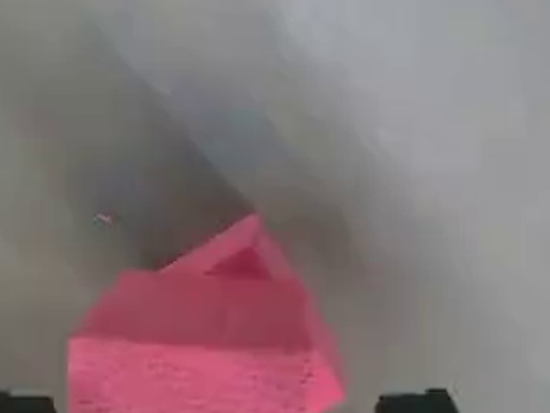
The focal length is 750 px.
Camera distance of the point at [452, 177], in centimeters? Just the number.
29.3
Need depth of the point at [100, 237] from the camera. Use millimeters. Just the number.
299
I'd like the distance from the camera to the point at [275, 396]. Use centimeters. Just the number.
17.9
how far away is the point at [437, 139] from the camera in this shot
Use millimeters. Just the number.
290
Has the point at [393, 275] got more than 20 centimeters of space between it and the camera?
yes
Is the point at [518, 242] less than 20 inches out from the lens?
yes
